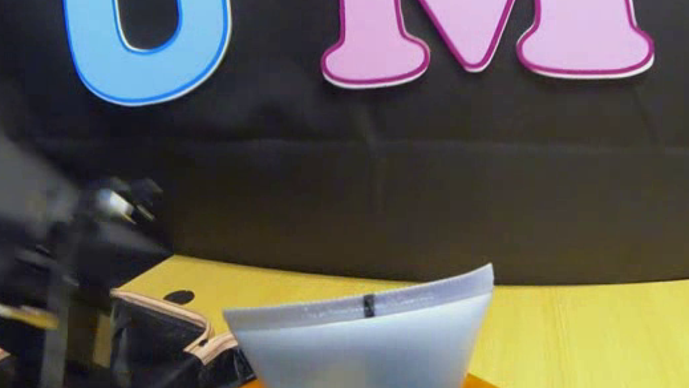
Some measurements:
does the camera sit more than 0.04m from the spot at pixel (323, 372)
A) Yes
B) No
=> A
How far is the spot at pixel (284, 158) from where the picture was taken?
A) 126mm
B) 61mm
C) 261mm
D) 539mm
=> D
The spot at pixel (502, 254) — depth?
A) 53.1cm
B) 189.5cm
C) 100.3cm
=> A
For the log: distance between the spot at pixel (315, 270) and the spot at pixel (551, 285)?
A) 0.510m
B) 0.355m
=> B
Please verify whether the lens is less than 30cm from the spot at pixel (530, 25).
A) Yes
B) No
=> B
